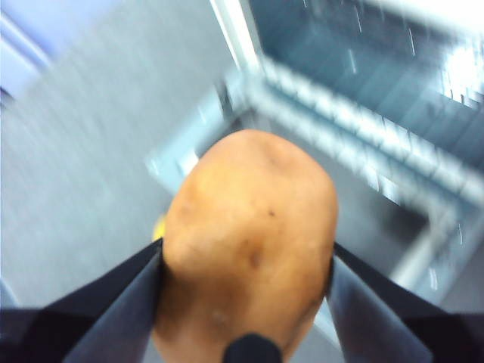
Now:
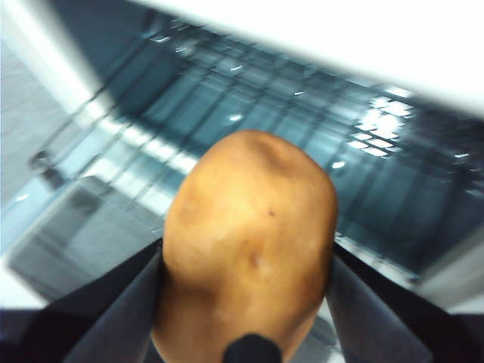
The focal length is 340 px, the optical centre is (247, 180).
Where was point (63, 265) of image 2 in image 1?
hidden
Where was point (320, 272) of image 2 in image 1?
on the gripper
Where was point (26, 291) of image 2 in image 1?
hidden
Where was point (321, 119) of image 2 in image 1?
[419, 72]
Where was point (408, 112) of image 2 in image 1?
out of view
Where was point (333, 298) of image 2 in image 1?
on the gripper
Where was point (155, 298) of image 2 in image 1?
on the gripper
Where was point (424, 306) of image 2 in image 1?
on the gripper
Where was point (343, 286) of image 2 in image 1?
on the gripper
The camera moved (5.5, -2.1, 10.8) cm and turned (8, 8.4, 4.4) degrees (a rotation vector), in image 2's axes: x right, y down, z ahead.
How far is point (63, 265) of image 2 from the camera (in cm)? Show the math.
In image 1: hidden, so can't triangulate
Depth by eye ~ 27.5 cm
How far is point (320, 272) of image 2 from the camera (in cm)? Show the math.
In image 1: it moves with the camera, so can't triangulate
Depth by eye ~ 10.0 cm
